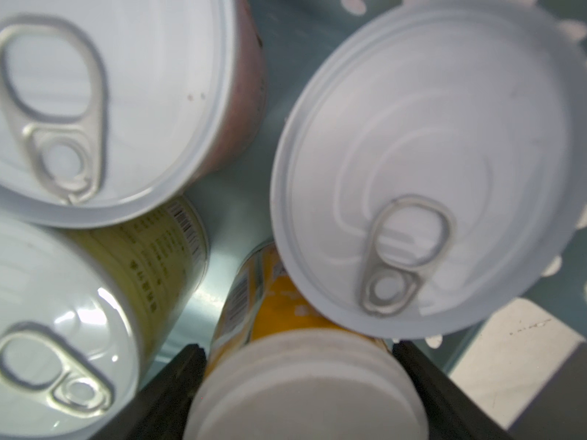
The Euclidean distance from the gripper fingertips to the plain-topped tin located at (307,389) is 1.7 inches.
